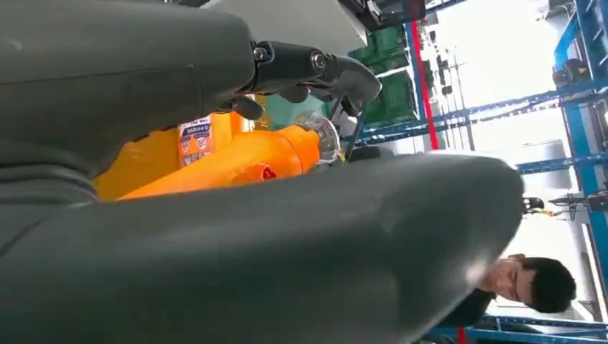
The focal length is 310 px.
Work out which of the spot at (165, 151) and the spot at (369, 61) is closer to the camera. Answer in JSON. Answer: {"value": "spot at (165, 151)"}
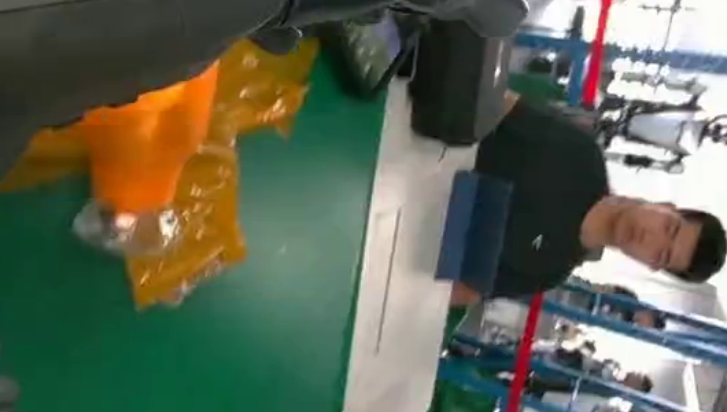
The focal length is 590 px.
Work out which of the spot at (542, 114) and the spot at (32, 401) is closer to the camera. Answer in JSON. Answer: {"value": "spot at (32, 401)"}
